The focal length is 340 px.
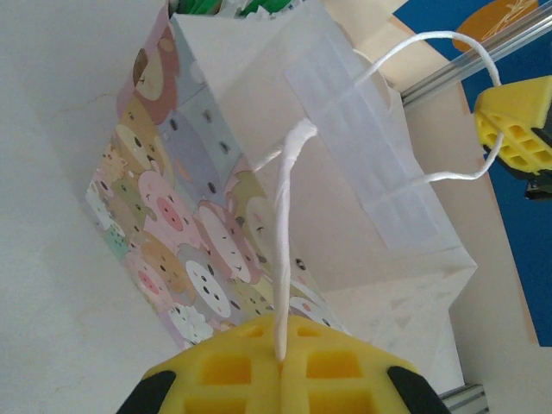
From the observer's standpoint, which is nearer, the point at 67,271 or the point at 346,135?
the point at 346,135

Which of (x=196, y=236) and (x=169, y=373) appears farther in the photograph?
(x=196, y=236)

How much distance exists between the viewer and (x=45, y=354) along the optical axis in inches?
11.27

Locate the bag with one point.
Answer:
(262, 174)

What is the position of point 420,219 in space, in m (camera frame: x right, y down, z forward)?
(0.096, 0.009, 0.226)

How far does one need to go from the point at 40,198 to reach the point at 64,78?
14.0 centimetres

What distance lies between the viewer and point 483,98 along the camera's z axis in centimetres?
22.4

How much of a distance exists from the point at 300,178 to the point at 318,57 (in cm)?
8.5

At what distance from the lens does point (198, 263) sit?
0.212 m

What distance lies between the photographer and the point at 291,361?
66mm

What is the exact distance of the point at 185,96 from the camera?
0.141 metres

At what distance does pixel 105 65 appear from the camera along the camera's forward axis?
1.316 feet

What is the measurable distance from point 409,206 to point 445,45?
742 millimetres

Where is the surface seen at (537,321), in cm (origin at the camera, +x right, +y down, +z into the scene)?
(51.5, 22.6, 66.2)

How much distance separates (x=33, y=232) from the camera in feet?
1.007

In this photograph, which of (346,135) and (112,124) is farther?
(112,124)

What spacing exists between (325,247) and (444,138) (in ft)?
2.422

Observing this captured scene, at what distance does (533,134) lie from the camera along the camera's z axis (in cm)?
20.8
